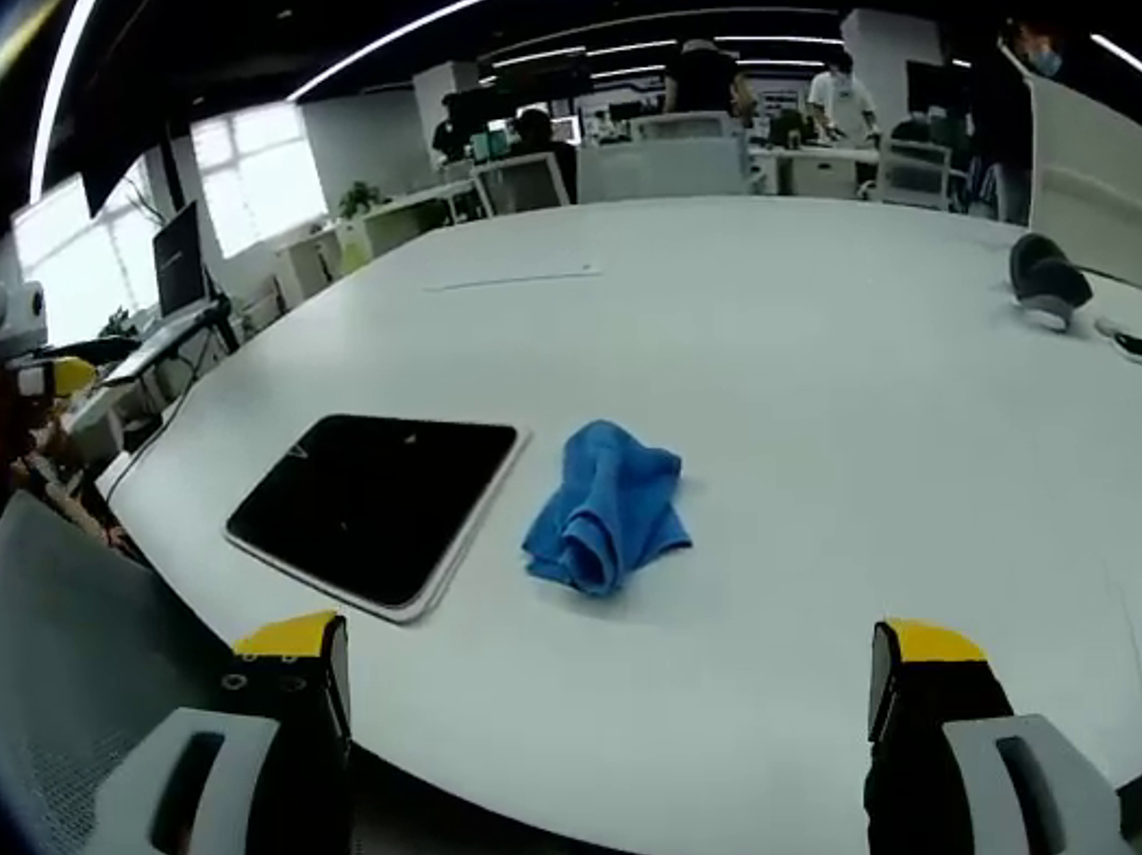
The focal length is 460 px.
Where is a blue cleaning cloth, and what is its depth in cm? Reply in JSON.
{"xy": [607, 523], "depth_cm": 19.7}
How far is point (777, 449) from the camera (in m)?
0.268
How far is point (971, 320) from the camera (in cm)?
36.2
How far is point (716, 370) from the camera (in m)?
0.353
